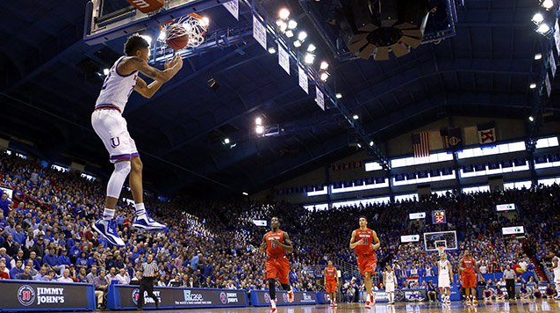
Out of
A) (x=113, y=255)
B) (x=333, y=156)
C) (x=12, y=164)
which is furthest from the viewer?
(x=333, y=156)

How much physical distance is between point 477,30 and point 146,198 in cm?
2476

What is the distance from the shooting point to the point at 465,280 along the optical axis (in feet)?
55.4

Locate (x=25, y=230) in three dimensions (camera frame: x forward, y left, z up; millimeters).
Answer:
(15106, 8248, -2399)

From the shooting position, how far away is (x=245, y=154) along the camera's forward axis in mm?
35763

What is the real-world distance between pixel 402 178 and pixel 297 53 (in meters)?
25.3

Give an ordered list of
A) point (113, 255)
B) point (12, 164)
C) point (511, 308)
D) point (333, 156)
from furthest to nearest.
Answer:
point (333, 156) → point (12, 164) → point (113, 255) → point (511, 308)

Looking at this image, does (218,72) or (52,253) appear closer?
(52,253)

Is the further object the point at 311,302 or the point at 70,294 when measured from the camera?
the point at 311,302

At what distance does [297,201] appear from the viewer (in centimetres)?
4772

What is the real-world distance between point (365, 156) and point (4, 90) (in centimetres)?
3227

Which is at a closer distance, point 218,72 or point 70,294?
point 70,294

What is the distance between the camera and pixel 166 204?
34993 mm

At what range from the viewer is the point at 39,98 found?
25410 mm

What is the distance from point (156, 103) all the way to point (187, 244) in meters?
8.53

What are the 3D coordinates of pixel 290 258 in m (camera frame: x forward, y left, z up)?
(35.52, -0.85, -7.78)

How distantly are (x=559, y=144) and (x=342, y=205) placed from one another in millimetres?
20142

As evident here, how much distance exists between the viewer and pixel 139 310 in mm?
12324

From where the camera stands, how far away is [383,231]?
4014 cm

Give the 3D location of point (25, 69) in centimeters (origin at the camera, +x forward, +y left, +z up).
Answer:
(2228, 1218, 418)

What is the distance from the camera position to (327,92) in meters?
27.9

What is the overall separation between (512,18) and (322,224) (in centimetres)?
2433

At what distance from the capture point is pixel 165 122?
1198 inches
